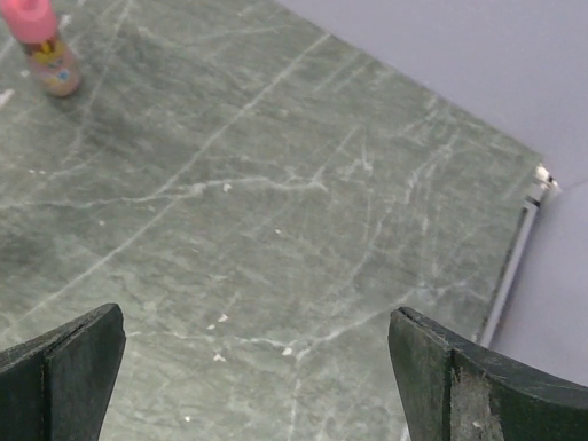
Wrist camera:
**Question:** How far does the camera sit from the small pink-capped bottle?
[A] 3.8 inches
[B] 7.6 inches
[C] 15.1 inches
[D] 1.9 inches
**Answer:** [C] 15.1 inches

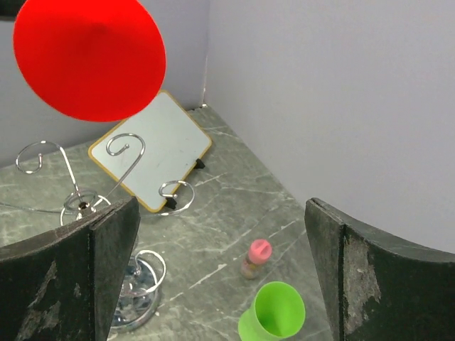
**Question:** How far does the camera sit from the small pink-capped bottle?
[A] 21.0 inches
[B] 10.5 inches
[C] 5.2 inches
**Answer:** [A] 21.0 inches

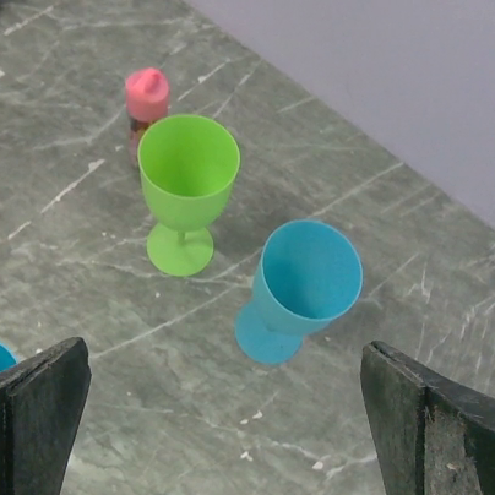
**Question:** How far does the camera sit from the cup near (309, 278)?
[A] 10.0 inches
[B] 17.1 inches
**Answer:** [B] 17.1 inches

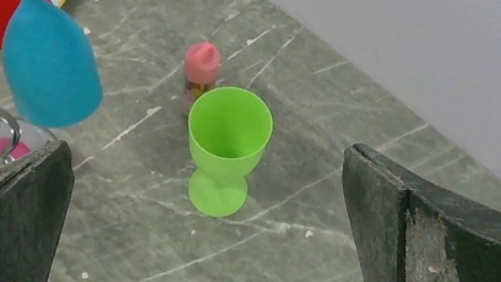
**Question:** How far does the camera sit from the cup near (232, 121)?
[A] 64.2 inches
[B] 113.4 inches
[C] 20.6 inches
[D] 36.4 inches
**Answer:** [C] 20.6 inches

